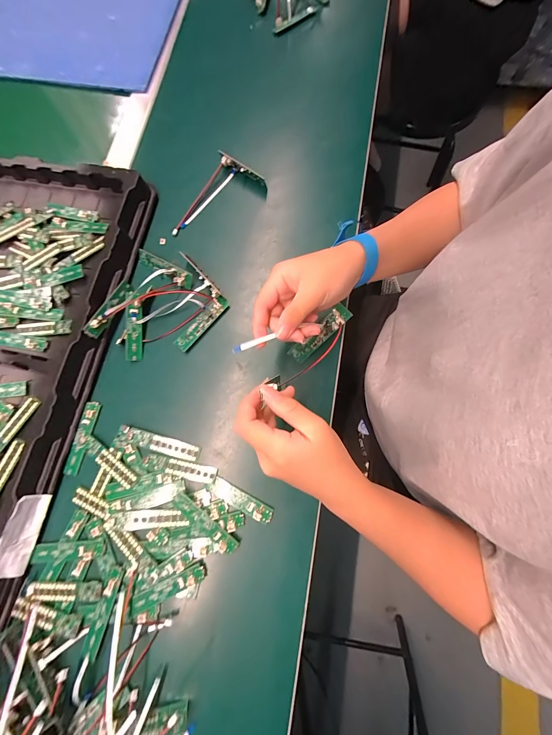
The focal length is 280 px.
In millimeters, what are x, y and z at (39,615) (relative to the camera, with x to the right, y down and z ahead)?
(-239, 251, 286)

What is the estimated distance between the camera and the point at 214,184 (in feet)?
1.35

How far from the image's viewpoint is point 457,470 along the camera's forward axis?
0.22m

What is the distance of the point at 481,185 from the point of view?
0.928ft

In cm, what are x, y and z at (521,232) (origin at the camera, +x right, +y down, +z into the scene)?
(18.8, -10.4, 21.7)

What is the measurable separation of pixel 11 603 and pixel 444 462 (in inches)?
17.37

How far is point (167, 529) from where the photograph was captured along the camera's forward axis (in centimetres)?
30.1

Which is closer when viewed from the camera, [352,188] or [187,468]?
[187,468]

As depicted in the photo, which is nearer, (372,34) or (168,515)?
(168,515)

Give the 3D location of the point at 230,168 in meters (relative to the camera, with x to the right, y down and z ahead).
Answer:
(-0.066, -0.289, 0.411)

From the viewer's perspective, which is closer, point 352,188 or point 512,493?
point 512,493

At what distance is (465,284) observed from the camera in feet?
0.81

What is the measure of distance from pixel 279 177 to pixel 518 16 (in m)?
0.68

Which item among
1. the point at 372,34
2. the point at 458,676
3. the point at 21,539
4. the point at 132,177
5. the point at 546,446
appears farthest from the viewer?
the point at 458,676

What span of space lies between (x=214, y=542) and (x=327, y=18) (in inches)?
32.65

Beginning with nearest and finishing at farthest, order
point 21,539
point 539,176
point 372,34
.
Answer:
point 539,176
point 21,539
point 372,34

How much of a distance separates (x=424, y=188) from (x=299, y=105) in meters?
0.92

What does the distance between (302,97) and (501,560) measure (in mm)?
779

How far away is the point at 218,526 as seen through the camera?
299 millimetres

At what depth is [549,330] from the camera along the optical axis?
0.632 feet

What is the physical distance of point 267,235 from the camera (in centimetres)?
39.2

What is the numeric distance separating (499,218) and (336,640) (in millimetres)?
1020

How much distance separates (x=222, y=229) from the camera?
15.90 inches
